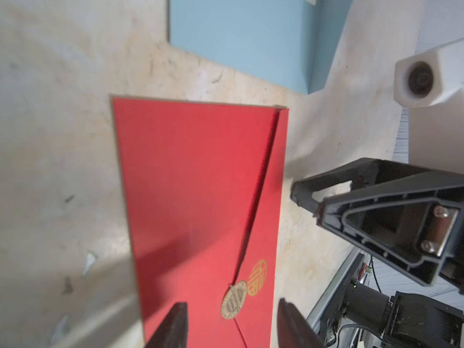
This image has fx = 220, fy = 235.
How far forward is the gold emblem at pixel <234, 299>, measured from the fingertips along where the gripper points?

Around 34 millimetres forward.

How much do the fingers need to go left or right to get in line with the envelope at pixel <201, 154>?

About 12 millimetres to the left.

Sideways distance, fingertips to the gold emblem at pixel <234, 299>?

Should be 4 millimetres to the right.

Camera frame question: should the TCP go up or down to point at the envelope at pixel <201, 154>?

Go up to aim at the envelope at pixel <201, 154>.

What forward distance along the approach axis separates the fingertips from the envelope at pixel <201, 154>?

Looks like 31 millimetres.

